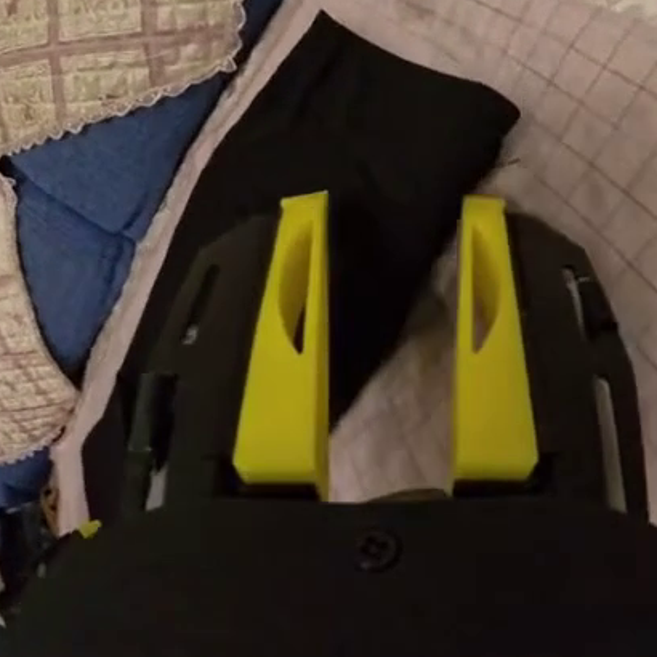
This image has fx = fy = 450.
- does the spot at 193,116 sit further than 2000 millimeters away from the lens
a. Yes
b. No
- b. No
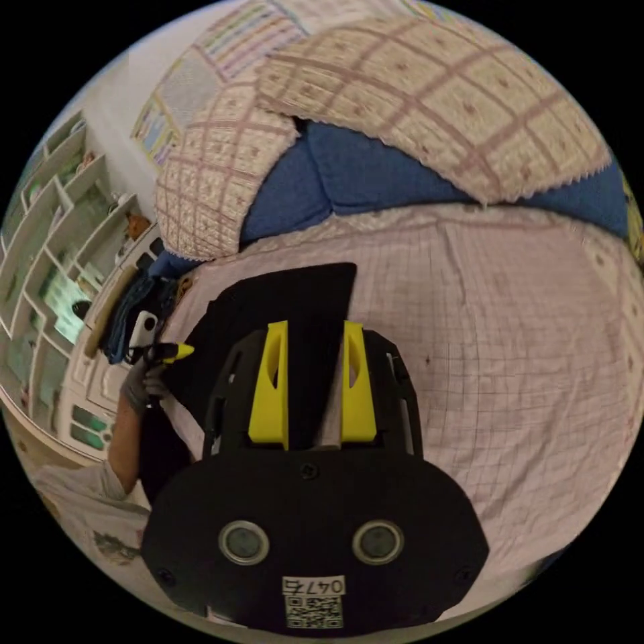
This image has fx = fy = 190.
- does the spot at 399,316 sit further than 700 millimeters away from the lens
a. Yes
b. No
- b. No
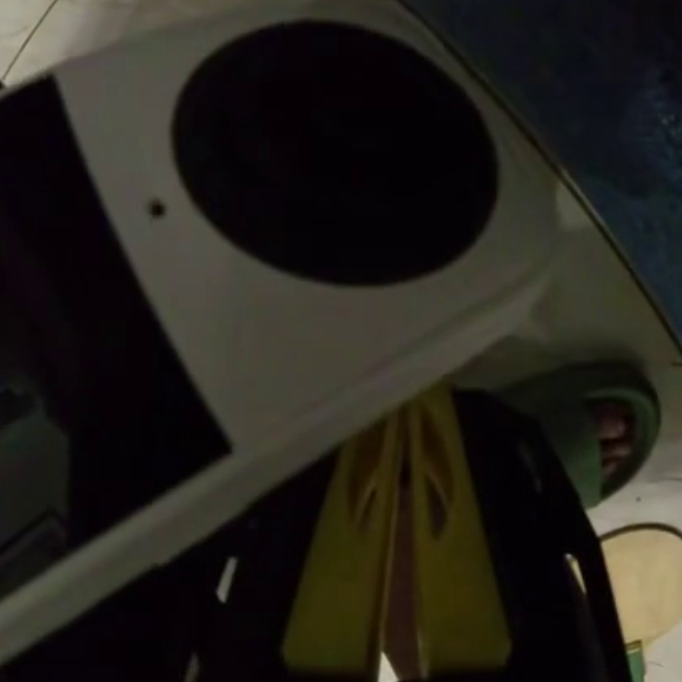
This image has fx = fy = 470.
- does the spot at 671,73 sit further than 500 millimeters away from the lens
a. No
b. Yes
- a. No
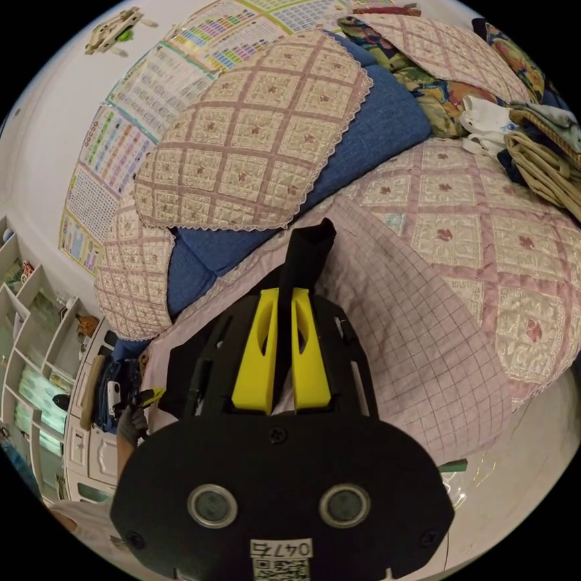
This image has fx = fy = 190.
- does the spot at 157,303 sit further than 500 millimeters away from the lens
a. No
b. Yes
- b. Yes
